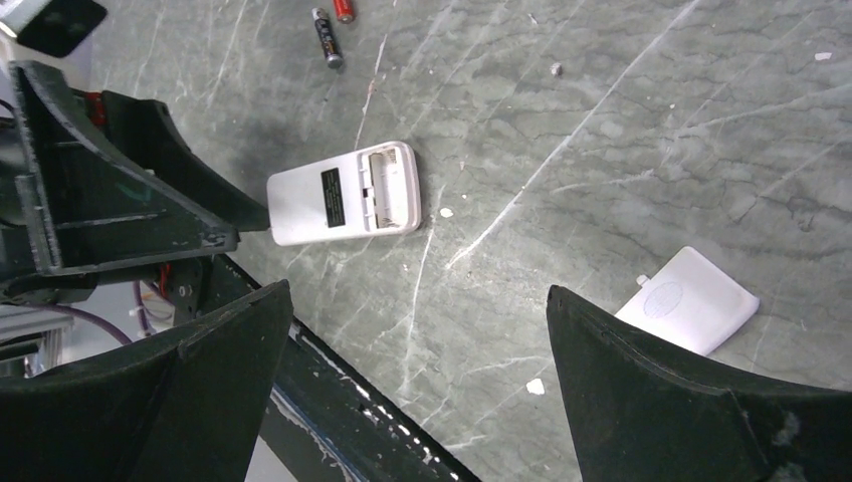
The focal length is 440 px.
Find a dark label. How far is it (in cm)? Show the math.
Position in the image: (333, 193)
Edge pixels: (329, 170), (337, 226)
Size in pixels = sqrt((337 - 329)^2 + (226 - 170)^2) = 57 px
Actual size ≈ 3.6 cm
Depth = focal length * actual size / size in pixels = 440 * 3.6 / 57 = 27.8 cm
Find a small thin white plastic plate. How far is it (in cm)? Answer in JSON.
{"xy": [690, 306], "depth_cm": 18.0}
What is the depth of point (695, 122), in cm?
17.8
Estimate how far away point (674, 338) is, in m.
0.18
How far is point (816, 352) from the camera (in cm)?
16.1
